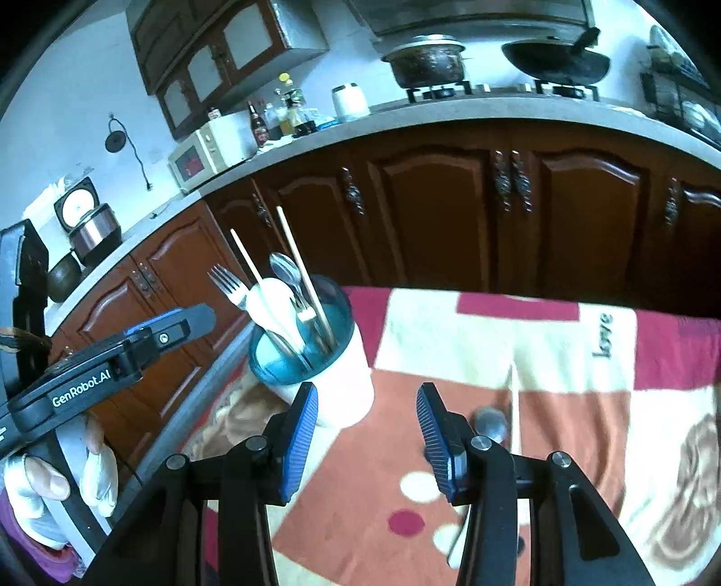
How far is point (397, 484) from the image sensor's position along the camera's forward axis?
24.6 cm

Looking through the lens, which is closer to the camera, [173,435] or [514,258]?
[514,258]

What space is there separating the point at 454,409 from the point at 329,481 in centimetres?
16.0

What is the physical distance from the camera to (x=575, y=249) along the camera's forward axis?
50.9cm

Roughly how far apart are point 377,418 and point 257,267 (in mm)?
1080

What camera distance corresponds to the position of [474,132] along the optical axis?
1.490 ft

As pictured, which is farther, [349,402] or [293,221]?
[293,221]

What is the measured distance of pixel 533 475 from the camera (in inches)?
2.56

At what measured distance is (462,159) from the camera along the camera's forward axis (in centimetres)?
51.5

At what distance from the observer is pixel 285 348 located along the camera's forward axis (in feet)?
1.01

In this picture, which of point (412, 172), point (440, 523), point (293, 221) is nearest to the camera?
point (440, 523)

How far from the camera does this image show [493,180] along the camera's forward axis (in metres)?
0.52

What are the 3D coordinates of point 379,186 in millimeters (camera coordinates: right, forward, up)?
(41, 667, 346)

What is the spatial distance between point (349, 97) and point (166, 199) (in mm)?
1291

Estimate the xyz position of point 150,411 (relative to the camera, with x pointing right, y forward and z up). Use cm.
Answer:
(-95.9, 93.4, -41.1)

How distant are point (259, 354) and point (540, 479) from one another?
275mm

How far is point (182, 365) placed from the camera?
42.10 inches

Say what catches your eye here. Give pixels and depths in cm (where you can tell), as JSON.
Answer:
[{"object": "patterned cloth", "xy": [370, 451], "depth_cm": 28.2}, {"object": "utensil", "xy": [491, 423], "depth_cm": 25.3}, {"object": "cup", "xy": [316, 361]}, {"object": "white spoon", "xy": [271, 302], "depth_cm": 29.1}, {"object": "metal spoon", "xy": [284, 266], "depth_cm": 28.4}]
